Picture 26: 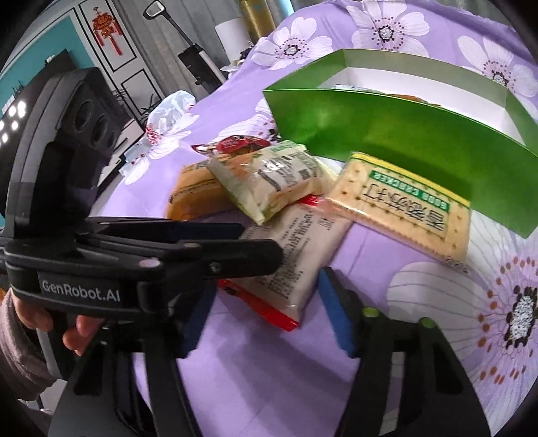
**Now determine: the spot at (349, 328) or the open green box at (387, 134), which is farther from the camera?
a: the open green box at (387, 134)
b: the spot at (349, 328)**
a: the open green box at (387, 134)

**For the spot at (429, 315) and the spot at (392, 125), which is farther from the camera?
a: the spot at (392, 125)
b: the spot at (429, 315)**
a: the spot at (392, 125)

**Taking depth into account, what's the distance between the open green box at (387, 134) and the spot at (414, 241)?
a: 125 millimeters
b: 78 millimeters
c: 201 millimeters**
b: 78 millimeters

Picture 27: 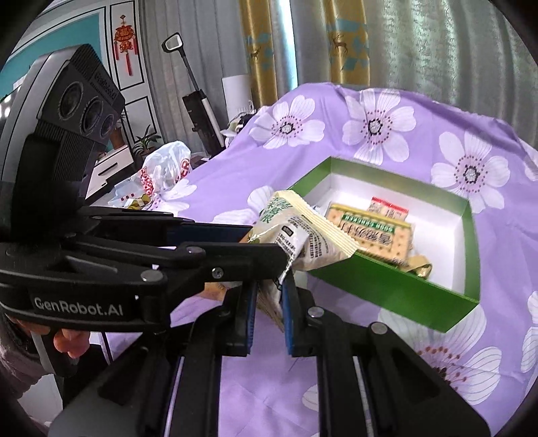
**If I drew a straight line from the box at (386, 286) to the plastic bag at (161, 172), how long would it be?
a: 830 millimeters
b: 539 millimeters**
a: 830 millimeters

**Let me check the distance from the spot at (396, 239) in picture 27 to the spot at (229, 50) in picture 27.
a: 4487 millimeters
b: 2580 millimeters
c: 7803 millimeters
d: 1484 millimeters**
d: 1484 millimeters

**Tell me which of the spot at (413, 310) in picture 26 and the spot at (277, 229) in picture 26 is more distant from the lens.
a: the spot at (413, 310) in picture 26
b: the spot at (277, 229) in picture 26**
b: the spot at (277, 229) in picture 26

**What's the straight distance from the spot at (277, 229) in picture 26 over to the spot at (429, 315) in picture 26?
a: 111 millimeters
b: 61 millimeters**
a: 111 millimeters

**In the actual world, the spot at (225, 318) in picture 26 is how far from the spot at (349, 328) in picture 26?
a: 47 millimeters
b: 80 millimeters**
b: 80 millimeters

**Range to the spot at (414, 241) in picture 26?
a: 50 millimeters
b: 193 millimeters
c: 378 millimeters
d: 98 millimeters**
d: 98 millimeters

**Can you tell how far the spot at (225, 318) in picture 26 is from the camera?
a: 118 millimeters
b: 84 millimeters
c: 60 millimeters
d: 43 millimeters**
a: 118 millimeters

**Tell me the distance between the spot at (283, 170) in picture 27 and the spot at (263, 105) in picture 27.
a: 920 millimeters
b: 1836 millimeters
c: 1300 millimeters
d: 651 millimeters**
a: 920 millimeters

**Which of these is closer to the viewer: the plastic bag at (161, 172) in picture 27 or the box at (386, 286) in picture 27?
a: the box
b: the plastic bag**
a: the box

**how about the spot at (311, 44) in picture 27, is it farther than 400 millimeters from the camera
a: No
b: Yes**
b: Yes

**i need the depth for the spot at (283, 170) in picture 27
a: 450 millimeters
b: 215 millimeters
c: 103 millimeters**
a: 450 millimeters

